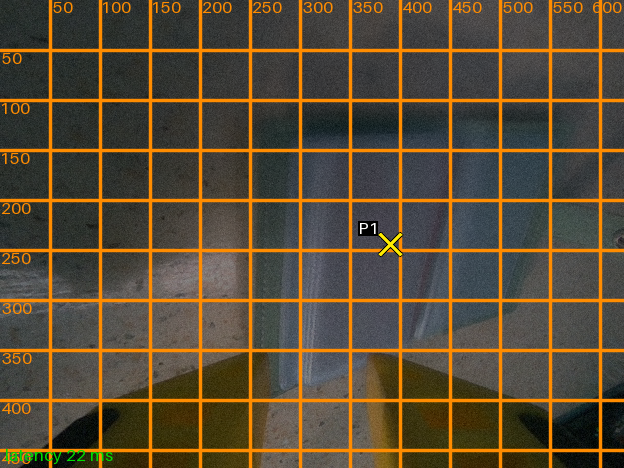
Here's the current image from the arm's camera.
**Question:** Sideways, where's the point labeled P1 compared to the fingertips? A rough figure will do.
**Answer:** Maybe 1 inch to the right.

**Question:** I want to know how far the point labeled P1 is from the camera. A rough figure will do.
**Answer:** It's roughly 5 inches from the lens.

